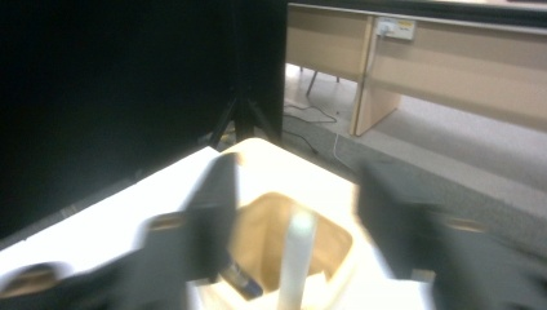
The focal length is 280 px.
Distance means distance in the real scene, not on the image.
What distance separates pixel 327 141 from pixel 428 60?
680mm

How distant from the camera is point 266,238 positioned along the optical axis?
224mm

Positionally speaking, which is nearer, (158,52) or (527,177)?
(158,52)

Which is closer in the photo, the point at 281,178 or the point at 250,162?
the point at 281,178

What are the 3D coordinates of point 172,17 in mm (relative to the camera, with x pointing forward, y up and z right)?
(558, 275, -202)

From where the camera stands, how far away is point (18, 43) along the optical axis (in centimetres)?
38.4

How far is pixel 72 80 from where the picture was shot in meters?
0.442

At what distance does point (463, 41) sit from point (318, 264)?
53.96 inches

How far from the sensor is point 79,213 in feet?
1.092

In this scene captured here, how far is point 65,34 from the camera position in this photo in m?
0.422

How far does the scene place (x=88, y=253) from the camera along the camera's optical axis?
11.31 inches

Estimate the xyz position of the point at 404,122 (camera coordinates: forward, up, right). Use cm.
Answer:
(189.7, 22.3, 89.1)

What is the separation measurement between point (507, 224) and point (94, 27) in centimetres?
155.2

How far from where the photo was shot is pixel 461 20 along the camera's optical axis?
0.742 m

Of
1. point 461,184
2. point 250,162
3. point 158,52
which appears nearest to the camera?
point 250,162

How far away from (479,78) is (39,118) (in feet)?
4.912

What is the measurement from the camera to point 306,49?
176.3 cm
